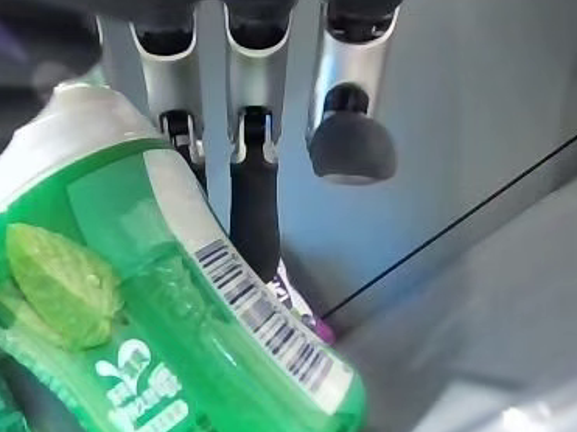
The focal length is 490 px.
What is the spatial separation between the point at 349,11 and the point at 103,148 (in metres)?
0.06

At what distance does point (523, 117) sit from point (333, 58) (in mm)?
197

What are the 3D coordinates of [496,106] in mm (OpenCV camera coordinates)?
(113, -61, 292)

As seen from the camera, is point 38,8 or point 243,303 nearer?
point 38,8

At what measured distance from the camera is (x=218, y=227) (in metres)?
0.12

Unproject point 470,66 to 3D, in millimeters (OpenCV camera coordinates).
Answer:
(100, -85, 293)

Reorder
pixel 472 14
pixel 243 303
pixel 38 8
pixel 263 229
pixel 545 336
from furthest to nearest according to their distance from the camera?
pixel 472 14 → pixel 263 229 → pixel 243 303 → pixel 545 336 → pixel 38 8

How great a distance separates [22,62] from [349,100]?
0.09 m

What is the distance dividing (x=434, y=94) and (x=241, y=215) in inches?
7.52

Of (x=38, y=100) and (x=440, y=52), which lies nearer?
(x=38, y=100)

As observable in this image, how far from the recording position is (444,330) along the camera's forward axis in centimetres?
13.2

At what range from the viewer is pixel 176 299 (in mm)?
107

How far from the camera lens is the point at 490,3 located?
0.28m

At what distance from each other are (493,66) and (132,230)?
24.9 cm

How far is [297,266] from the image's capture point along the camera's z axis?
0.34 meters

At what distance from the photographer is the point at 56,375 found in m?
0.11

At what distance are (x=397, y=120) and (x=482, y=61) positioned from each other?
0.175 ft

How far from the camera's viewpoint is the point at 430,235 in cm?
31.0

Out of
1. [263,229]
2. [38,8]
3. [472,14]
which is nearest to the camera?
[38,8]

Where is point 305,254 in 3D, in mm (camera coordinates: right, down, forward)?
(11, 26, 338)

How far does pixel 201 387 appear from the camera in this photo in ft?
0.33

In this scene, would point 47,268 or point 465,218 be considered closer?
point 47,268

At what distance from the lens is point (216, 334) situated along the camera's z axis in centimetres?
10.7
